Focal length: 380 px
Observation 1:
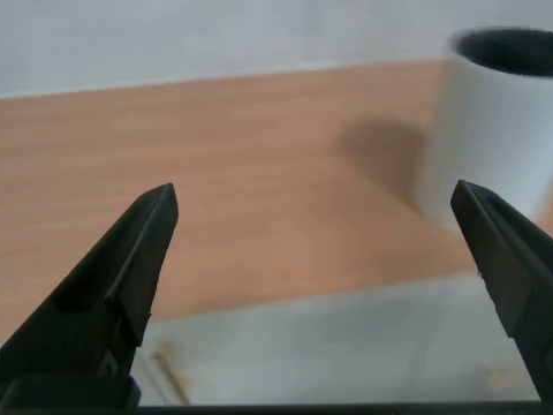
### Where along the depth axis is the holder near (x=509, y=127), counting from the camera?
The camera is 342 millimetres from the holder near (x=509, y=127).

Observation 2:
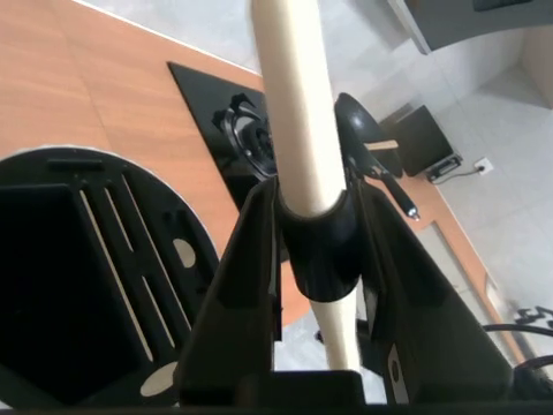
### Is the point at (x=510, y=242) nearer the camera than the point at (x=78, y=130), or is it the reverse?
Going with the point at (x=78, y=130).

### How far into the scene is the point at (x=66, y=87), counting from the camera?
About 502 millimetres.

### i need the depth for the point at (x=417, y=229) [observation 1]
Roughly 459 millimetres.

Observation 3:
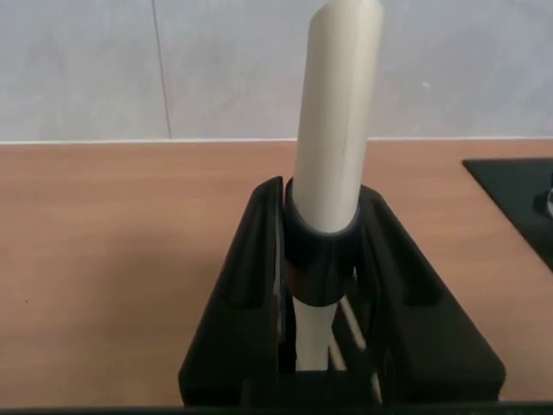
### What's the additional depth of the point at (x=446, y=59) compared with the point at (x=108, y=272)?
201 millimetres, approximately.

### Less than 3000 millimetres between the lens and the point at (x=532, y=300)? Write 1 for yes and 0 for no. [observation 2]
1

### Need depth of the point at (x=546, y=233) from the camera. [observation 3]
Its depth is about 560 millimetres.

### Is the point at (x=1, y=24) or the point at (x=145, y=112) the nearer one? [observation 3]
The point at (x=1, y=24) is closest.

